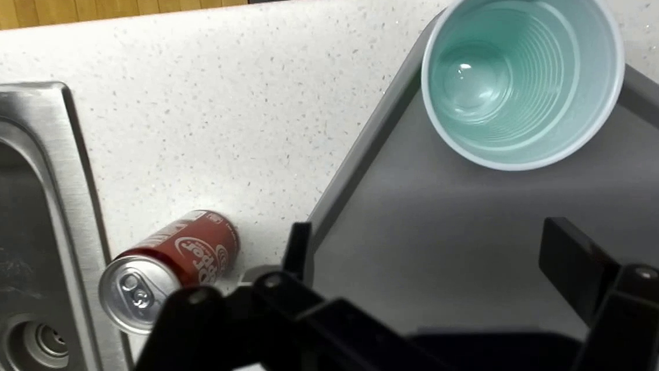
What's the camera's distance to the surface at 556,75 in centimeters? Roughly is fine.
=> 25 cm
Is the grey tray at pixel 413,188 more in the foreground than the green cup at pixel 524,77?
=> no
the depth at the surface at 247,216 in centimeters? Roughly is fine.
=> 36 cm
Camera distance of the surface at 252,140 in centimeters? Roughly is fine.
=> 34 cm
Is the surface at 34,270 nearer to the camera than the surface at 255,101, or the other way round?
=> the surface at 255,101
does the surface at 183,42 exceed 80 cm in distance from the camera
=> no
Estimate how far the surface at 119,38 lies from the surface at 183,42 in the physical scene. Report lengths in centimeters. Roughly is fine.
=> 5 cm
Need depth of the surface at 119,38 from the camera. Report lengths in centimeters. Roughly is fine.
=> 34 cm
